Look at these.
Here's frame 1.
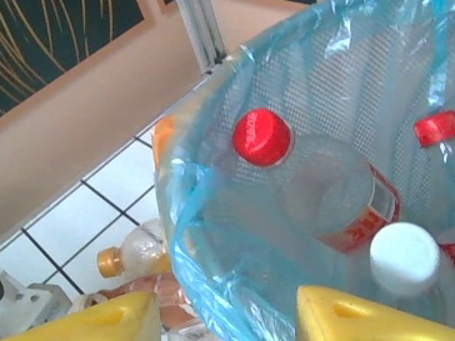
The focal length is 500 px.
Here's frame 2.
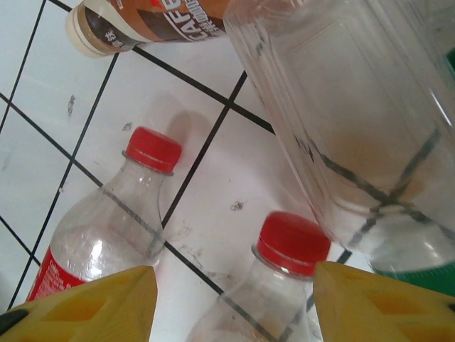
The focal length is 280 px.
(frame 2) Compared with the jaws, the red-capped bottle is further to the left in the image.
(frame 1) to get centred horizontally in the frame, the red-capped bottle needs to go left.
